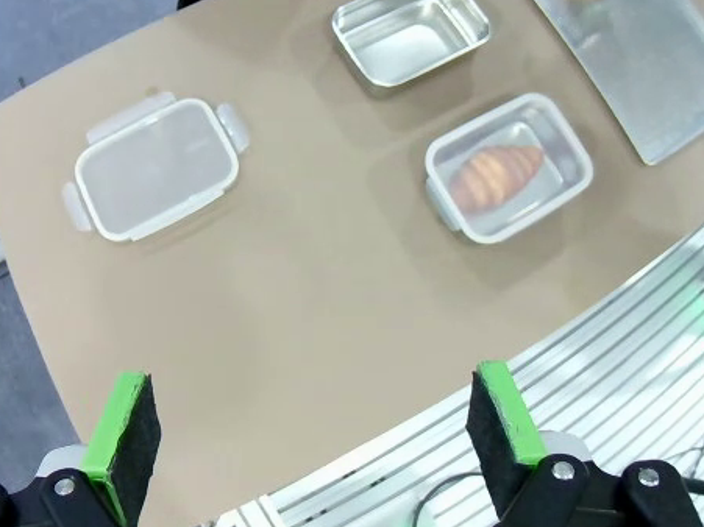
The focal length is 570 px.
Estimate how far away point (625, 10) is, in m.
0.751
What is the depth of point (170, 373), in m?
0.613
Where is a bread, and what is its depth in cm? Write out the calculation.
Location: (495, 173)
Endpoints: (476, 154), (515, 194)
Size in pixels = sqrt((515 - 476)**2 + (194 - 154)**2) = 56 px
Physical size ~ 6.6 cm
Distance = focal length * physical size / size in pixels = 570 * 6.6 / 56 = 67.2 cm
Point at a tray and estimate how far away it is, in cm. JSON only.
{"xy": [419, 22], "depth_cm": 72.7}
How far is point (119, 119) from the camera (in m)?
0.671
